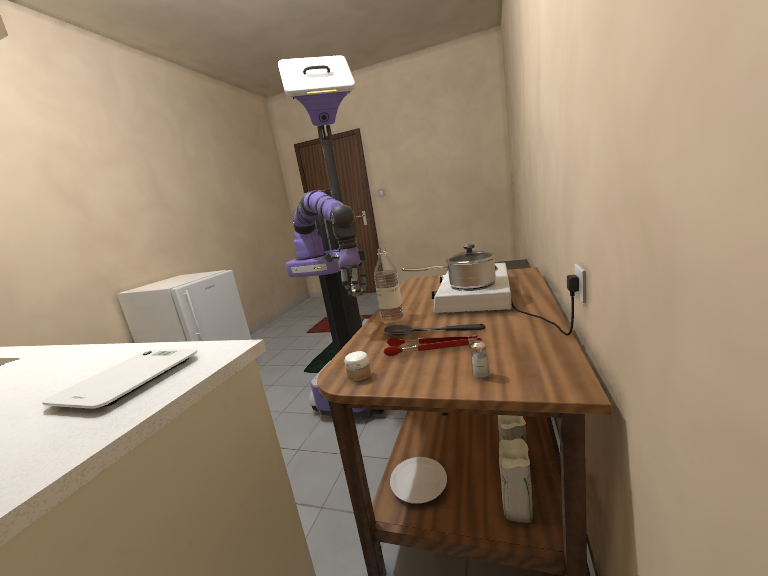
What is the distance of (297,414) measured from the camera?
6.881 feet

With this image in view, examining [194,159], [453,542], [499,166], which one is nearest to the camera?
[453,542]

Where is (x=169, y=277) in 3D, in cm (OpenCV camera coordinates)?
(-184.0, -9.0, 288.9)

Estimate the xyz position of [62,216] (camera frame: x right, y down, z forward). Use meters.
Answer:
(-2.105, -0.468, 2.206)

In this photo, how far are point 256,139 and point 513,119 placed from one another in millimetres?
2973

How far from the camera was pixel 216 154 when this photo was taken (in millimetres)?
3487

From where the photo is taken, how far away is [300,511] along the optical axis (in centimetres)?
140.6

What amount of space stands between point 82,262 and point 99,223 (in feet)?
1.019

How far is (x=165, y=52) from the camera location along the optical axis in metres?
2.884

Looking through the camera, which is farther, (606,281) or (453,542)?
(453,542)

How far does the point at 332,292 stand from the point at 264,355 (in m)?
1.507

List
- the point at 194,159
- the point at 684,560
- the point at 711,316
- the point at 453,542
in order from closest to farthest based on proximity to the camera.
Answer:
the point at 711,316 < the point at 684,560 < the point at 453,542 < the point at 194,159

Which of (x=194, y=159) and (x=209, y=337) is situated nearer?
(x=209, y=337)

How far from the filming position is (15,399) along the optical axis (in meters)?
0.699

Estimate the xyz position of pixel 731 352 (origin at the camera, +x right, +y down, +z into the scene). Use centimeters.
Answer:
(32.9, 6.1, 31.9)

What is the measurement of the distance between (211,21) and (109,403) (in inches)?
121.45

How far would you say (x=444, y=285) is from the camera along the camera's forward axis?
1338mm

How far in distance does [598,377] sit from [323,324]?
3.124 meters

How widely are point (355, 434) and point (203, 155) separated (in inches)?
133.23

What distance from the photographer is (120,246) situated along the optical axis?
2.532 metres

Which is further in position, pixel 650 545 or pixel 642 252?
pixel 650 545

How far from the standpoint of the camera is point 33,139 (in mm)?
2094

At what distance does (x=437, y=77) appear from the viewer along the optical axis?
369.6cm
